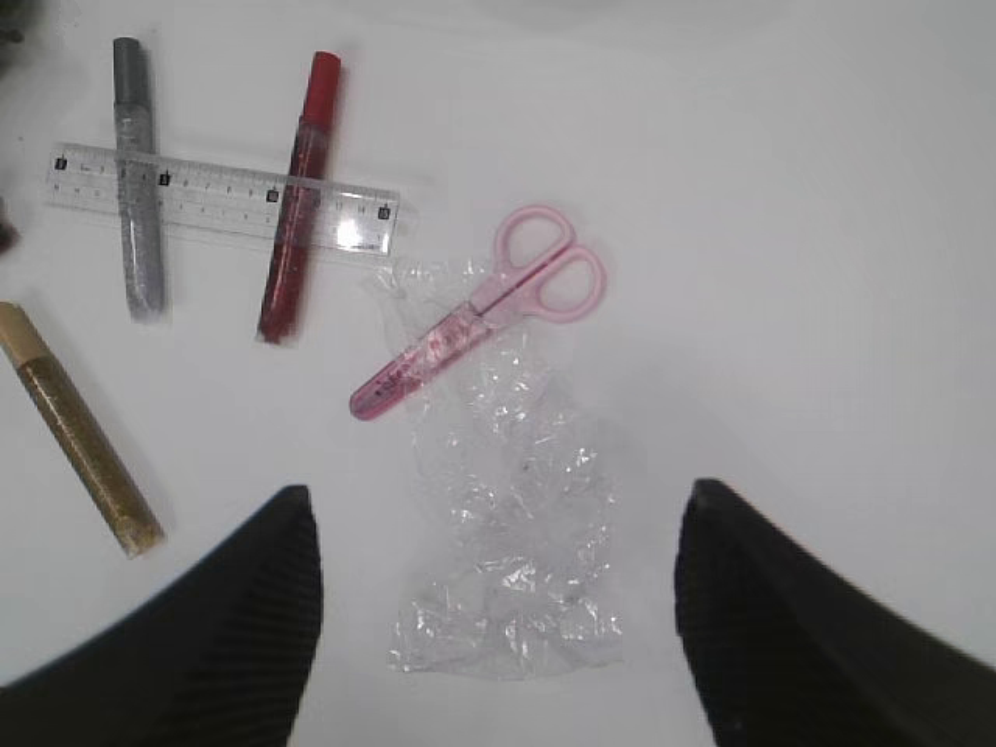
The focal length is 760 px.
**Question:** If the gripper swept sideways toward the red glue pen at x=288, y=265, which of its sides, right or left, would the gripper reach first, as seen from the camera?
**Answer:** Right.

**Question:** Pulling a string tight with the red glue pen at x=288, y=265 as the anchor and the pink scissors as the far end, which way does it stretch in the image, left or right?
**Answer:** Right.

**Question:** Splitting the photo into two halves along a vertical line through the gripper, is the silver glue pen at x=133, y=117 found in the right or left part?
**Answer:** Left.

